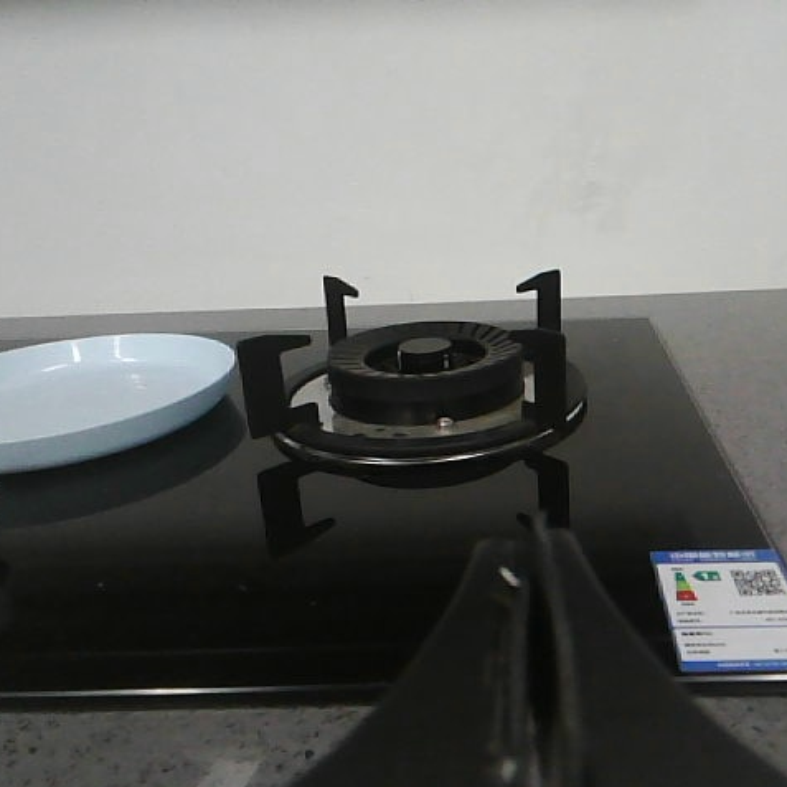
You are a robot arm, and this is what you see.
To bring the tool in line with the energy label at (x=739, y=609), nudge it right.
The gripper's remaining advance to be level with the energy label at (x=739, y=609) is five inches.
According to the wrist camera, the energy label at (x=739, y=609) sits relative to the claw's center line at four inches down.
